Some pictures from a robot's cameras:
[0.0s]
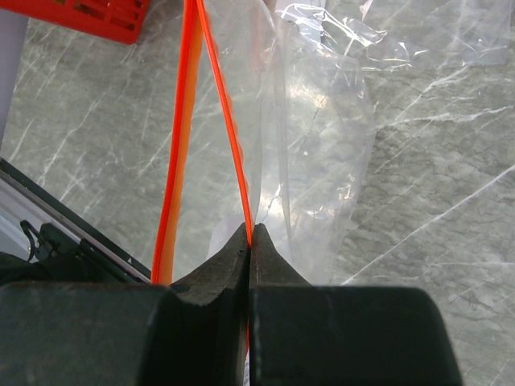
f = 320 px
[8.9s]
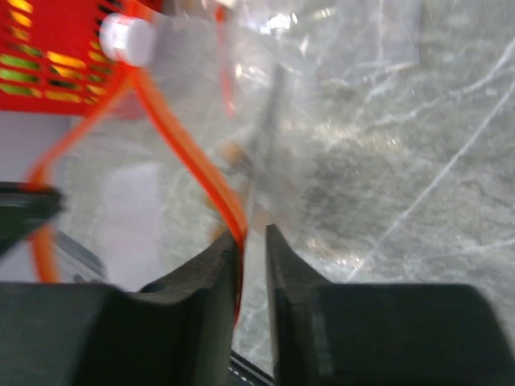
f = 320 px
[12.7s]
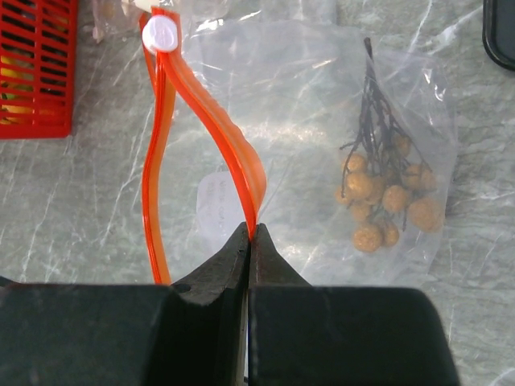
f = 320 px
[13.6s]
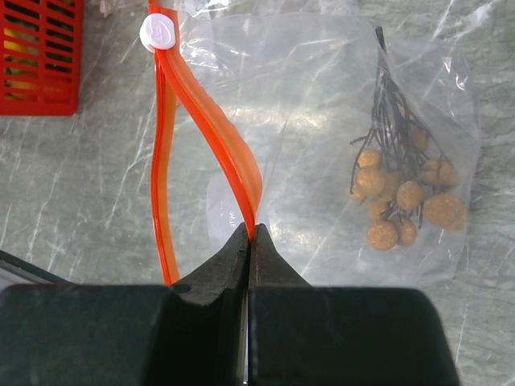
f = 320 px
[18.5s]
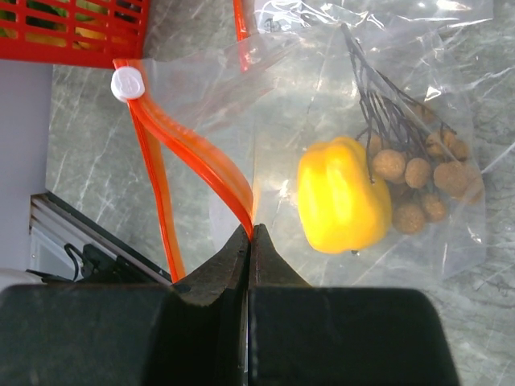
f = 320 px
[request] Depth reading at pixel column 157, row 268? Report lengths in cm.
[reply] It's 50.6 cm away.
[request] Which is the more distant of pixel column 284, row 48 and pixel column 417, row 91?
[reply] Pixel column 284, row 48.
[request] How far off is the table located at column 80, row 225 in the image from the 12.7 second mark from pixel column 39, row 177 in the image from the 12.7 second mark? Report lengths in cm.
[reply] Somewhere around 12.1 cm.
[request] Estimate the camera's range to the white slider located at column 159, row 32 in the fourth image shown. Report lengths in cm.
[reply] About 13.0 cm from the camera.
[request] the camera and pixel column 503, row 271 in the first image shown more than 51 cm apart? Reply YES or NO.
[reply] NO.
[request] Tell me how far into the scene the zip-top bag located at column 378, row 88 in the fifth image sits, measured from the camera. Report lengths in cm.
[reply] Around 32.5 cm.
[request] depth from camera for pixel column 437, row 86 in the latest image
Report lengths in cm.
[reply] I'd say 28.4 cm.
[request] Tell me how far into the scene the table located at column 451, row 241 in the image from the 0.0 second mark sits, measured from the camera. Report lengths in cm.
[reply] 31.5 cm, roughly.
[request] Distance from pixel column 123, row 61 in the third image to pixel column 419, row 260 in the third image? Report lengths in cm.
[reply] Roughly 46.4 cm.
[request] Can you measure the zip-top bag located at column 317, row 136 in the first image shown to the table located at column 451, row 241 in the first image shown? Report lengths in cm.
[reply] Straight line: 17.3 cm.
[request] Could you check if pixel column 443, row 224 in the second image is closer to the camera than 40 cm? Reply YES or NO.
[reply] YES.
